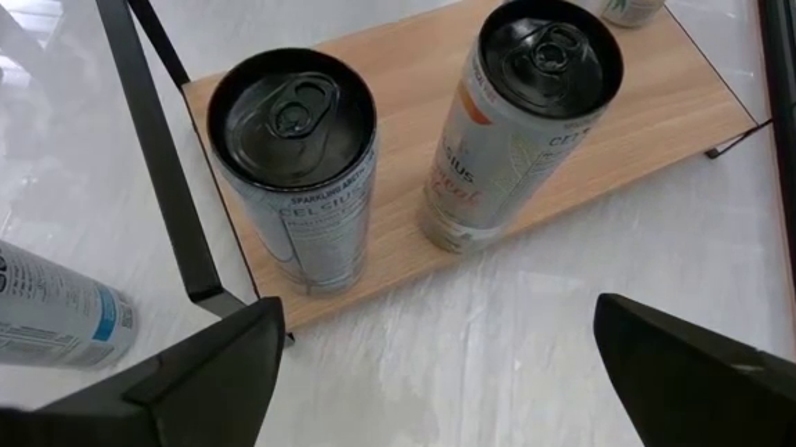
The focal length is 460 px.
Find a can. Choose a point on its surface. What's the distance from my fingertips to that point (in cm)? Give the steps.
Where the fingertips would meet: pixel (441, 328), depth ~ 10.9 cm
Can: pixel (292, 115), depth ~ 14.8 cm
Ahead = object depth - fingertip depth = 14.8 - 10.9 = 3.9 cm
Right of the fingertips ~ -4.5 cm
Down from the fingertips ~ -6.3 cm
Straight-line distance = sqrt(ahead**2 + right**2 + down**2) = sqrt(3.9**2 + (-4.5)**2 + (-6.3)**2) = 8.7 cm
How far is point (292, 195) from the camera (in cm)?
14.1
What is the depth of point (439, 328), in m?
0.326
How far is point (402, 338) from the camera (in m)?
0.322
